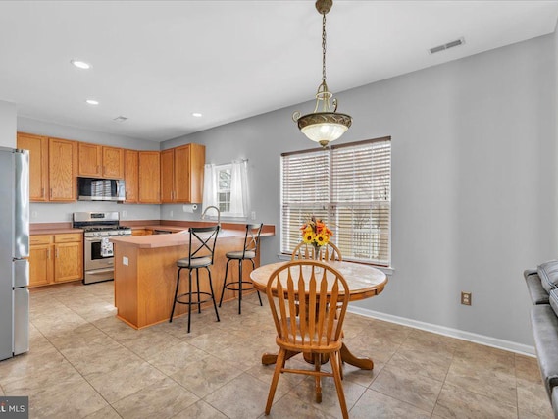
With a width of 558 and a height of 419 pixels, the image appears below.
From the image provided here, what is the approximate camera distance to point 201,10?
2.16 m

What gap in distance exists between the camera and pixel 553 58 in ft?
8.05

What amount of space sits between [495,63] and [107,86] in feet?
13.0

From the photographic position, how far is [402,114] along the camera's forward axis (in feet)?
10.4

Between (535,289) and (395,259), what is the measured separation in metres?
2.00

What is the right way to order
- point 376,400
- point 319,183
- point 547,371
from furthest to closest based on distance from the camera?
point 319,183 → point 376,400 → point 547,371

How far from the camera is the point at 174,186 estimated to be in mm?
5635

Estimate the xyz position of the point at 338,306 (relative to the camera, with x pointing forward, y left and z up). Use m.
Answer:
(1.89, -0.37, -0.60)

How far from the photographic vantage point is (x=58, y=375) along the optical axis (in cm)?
218

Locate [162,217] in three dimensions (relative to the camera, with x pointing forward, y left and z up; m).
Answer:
(6.38, 2.47, -0.17)

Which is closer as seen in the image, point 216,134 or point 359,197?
point 359,197

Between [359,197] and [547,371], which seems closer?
[547,371]

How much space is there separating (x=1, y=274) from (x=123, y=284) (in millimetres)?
1122

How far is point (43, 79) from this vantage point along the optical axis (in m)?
3.27

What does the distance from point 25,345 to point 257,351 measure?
6.24 feet

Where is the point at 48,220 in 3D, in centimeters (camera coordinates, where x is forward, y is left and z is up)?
(496, 382, -18)

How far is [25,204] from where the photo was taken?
2473 mm

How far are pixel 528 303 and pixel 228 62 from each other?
338 centimetres

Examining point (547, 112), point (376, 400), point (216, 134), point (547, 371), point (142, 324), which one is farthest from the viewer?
point (216, 134)

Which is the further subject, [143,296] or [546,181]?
[143,296]

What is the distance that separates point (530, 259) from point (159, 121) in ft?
16.3

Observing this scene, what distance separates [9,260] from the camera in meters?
2.37

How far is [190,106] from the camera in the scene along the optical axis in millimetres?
4131
